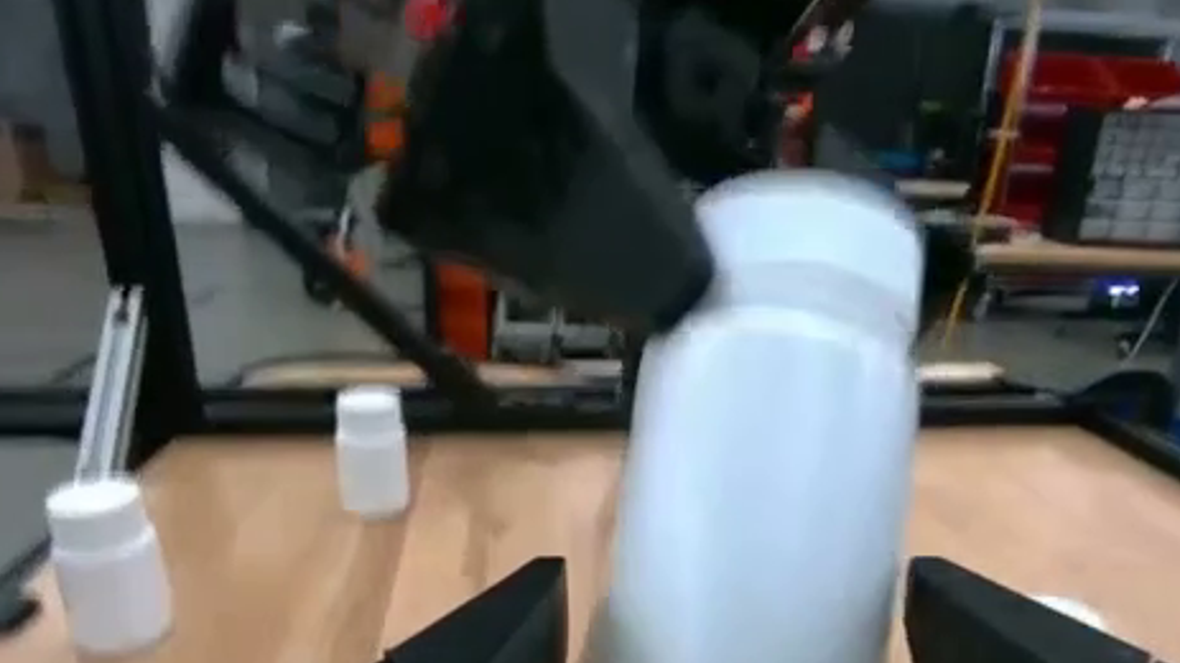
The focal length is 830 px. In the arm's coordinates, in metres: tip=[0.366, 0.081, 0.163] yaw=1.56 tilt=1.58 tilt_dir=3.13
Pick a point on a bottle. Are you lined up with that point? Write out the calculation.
Bottle: pixel (758, 470)
Where the gripper would land if it went straight down: (733, 590)
Offset right in the image ≈ 0.002 m
Offset up in the image ≈ 0.001 m
Image right, in the arm's axes = (cos(yaw), sin(yaw)) = (cos(1.56), sin(1.56)) = (0.011, 1.000)
Image up, in the arm's axes = (-sin(yaw), cos(yaw)) = (-1.000, 0.011)
Move = offset right × image right + offset up × image up = 0.002 × (0.011, 1.000) + 0.001 × (-1.000, 0.011) = (-0.001, 0.002) m
Target = tip + move = (0.366, 0.081) + (-0.001, 0.002) = (0.365, 0.083) m
Length of the move = √((-0.001)² + 0.002²) = 0.002 m
Lined up (within 0.02 m)? 0.002 < 0.02, so yes
